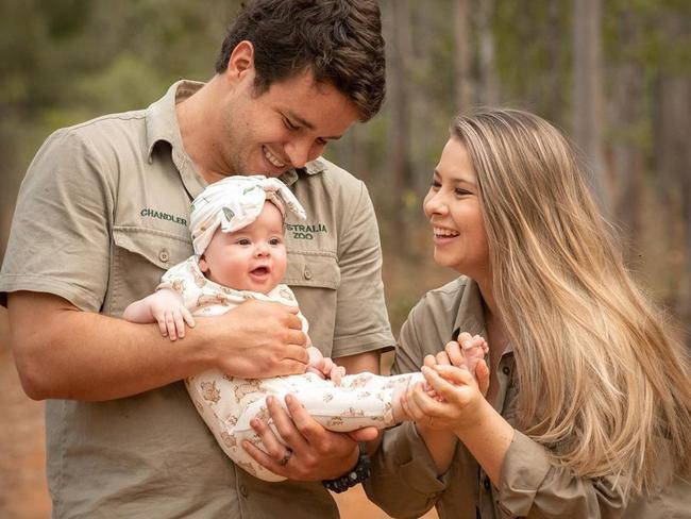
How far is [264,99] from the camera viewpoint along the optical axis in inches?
151

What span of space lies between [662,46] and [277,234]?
13.8 m

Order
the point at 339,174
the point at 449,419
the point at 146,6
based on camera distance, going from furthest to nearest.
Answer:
1. the point at 146,6
2. the point at 339,174
3. the point at 449,419

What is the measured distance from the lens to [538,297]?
389 centimetres

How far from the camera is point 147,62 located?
34.7 metres

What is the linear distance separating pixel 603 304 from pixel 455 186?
2.18ft

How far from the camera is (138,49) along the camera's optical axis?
117 ft

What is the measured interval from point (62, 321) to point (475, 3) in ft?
54.1

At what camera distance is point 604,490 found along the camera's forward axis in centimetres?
369

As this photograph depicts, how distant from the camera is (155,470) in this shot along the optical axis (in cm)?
362

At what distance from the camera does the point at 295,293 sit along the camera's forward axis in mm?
3977

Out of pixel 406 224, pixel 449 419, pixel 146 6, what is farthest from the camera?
pixel 146 6

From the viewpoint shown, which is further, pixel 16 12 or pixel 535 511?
pixel 16 12

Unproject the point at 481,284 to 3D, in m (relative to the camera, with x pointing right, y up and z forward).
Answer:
(0.51, -0.09, 4.18)

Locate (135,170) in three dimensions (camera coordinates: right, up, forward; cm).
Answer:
(-70, 29, 372)

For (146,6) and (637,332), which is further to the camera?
(146,6)

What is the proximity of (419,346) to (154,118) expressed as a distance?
1.29 m

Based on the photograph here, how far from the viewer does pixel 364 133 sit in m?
30.5

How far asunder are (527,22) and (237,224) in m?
14.6

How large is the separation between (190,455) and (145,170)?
3.14 feet

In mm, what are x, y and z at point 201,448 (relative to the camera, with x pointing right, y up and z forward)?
(-475, -622, 3691)

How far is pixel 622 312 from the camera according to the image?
12.9ft

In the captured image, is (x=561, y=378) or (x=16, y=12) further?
(x=16, y=12)
